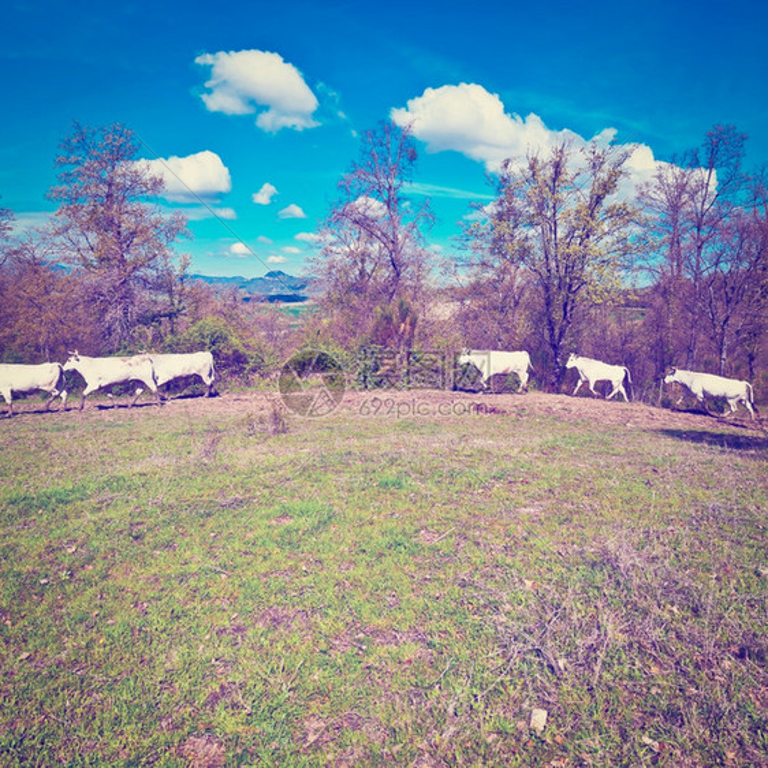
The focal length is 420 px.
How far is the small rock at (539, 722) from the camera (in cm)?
306.4
